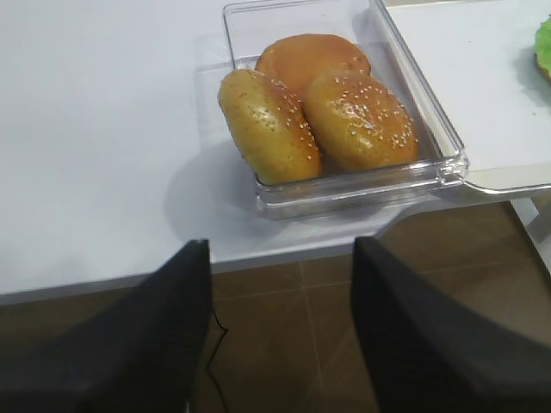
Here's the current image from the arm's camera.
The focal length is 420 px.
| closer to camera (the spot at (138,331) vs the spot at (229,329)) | The spot at (138,331) |
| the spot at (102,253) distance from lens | 0.283 metres |
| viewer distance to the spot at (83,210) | 0.305 metres |
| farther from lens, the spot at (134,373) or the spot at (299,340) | The spot at (299,340) |
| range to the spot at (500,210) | 1.185 metres |
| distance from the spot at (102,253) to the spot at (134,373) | 0.242 metres |
